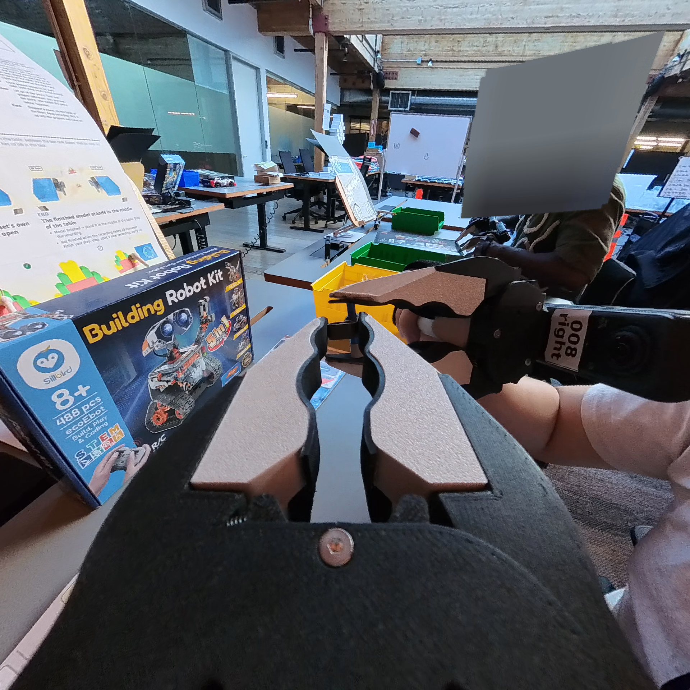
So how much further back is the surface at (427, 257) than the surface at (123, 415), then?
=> 69.1 cm
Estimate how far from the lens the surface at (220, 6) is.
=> 457.6 cm
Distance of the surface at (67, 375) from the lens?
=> 27.3 cm
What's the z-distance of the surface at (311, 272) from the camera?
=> 106.4 cm
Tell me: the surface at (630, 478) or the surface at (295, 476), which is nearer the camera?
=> the surface at (295, 476)
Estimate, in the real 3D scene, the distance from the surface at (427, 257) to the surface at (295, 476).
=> 106.2 cm
